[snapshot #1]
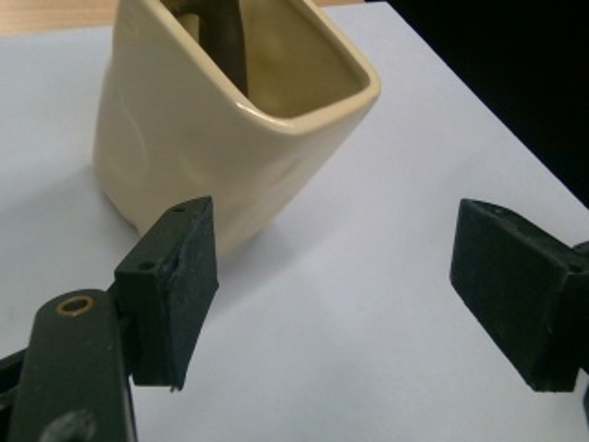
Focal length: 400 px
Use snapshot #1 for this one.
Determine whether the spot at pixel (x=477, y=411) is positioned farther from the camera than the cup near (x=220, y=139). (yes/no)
Yes.
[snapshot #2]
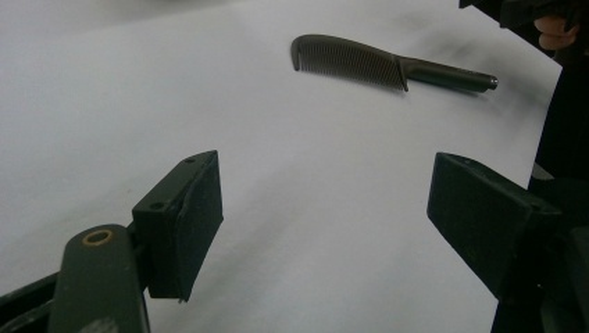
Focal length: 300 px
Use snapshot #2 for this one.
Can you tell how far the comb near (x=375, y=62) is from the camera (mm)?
Maybe 275mm.
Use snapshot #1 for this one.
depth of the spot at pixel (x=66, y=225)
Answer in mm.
Maybe 187mm.
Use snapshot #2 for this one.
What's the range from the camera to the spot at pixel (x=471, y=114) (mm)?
Maybe 296mm.
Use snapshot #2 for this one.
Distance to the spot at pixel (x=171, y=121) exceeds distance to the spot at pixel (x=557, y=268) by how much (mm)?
Close to 111mm.
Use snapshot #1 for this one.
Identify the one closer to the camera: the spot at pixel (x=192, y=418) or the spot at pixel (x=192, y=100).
The spot at pixel (x=192, y=100).
